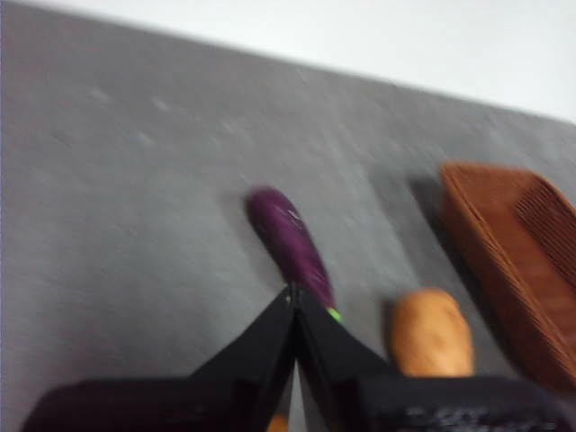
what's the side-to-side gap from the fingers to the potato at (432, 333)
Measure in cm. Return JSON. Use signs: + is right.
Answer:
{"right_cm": 10.9}
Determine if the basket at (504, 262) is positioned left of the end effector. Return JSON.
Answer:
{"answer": false}
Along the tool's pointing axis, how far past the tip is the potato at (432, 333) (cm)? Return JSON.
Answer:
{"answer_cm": 15.6}
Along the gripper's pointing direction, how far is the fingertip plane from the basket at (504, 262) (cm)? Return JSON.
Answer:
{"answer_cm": 25.6}
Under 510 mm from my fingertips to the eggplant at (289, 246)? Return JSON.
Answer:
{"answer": true}
